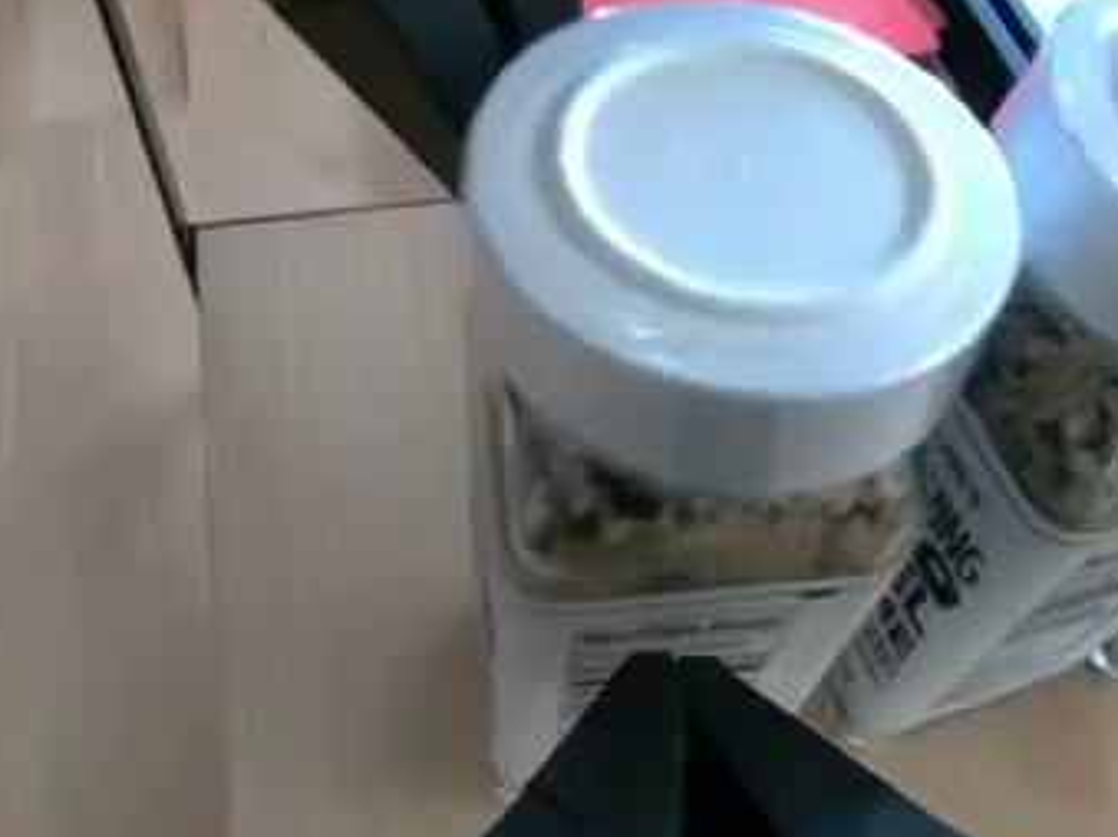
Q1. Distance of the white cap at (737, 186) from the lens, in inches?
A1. About 3.3 in from the camera.

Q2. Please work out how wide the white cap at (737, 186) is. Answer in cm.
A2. I'd put it at 4.2 cm.

